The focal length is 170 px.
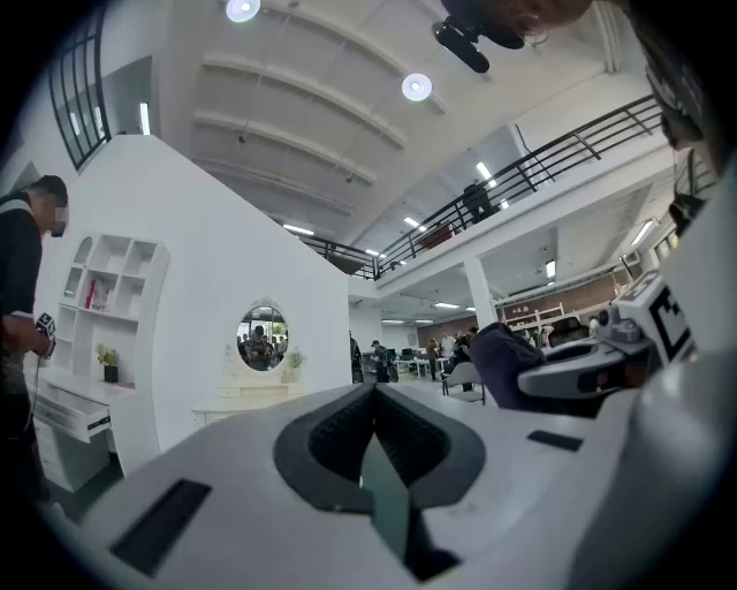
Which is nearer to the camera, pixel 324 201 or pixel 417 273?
pixel 417 273

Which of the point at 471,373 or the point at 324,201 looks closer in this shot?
the point at 471,373

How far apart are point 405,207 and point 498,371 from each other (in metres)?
5.887

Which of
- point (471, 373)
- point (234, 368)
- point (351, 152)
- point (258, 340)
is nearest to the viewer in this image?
point (234, 368)

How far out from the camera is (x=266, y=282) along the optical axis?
5.087ft

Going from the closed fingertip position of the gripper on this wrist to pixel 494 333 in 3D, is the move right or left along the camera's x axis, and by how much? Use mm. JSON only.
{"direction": "right", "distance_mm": 106}

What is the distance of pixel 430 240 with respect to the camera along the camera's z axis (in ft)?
11.811

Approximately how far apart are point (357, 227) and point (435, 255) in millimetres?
3723

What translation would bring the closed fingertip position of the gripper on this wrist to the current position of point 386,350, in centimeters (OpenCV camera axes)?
(44.8, 153.3, 469.1)

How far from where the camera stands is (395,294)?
14.665ft

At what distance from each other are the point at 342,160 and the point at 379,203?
1.705m

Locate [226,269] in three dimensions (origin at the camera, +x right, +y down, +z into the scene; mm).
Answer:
(-1352, -248, 1344)

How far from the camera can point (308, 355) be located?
1.590m

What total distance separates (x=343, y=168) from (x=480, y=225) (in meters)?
4.323

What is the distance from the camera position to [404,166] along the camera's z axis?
4228 millimetres

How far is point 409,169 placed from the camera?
4111 millimetres

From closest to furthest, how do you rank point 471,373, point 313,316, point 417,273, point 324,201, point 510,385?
1. point 510,385
2. point 313,316
3. point 471,373
4. point 417,273
5. point 324,201

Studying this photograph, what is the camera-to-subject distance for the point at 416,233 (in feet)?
13.699

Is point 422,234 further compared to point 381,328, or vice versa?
point 381,328

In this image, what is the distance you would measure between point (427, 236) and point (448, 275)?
0.979 metres

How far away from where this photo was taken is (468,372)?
6.769 ft

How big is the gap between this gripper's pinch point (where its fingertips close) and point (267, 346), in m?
1.638

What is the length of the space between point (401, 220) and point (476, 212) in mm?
3036

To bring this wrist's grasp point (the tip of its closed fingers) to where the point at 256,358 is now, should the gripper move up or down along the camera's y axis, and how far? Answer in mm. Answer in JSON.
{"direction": "down", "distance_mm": 500}

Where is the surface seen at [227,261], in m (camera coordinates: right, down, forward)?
(-1.367, -0.330, 1.368)

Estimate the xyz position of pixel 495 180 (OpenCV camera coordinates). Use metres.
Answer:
(2.528, -2.326, 2.661)

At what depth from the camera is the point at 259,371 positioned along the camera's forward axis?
127.7 cm
